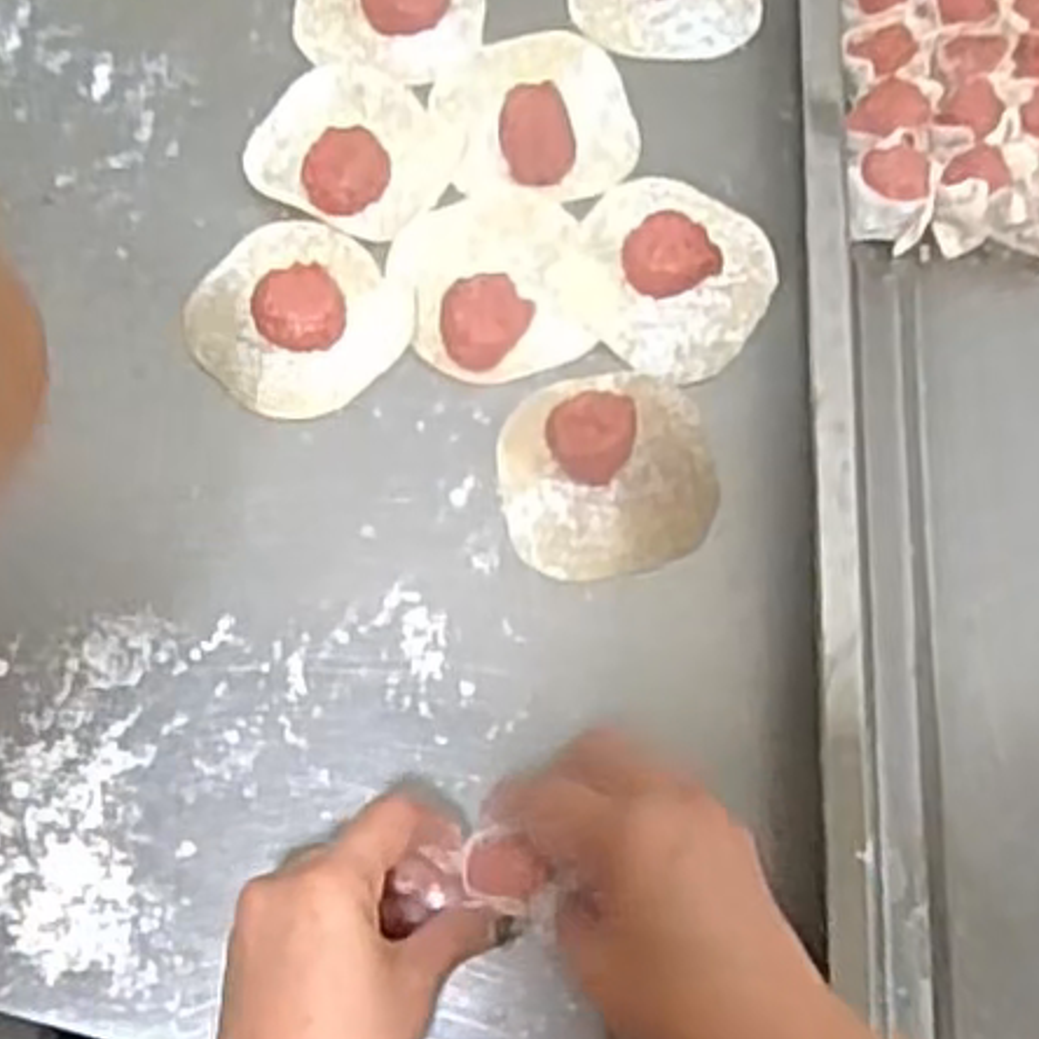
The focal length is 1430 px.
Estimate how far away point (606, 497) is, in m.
0.54
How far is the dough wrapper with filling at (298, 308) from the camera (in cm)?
57.0
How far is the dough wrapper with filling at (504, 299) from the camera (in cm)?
57.2
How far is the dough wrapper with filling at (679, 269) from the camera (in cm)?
57.3
